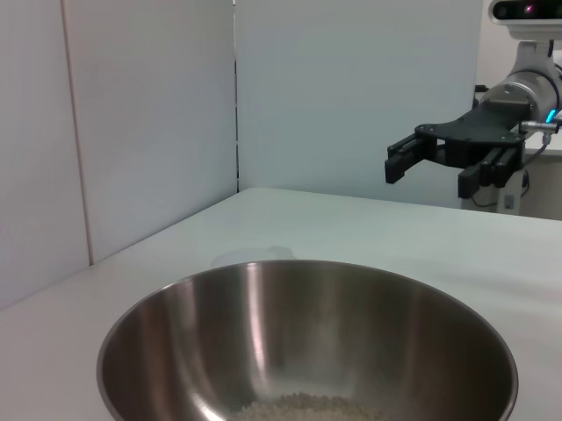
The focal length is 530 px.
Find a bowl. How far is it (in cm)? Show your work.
Pixel: (234, 337)
Opposite edges: (307, 261), (307, 393)
Apparent span = 393 - 261 = 132 px
True span ≈ 9.4 cm
Distance = focal length × true span / apparent span = 530 × 9.4 / 132 = 37.7 cm
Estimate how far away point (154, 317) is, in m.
0.339
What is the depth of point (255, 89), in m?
0.926
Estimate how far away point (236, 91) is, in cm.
93.2
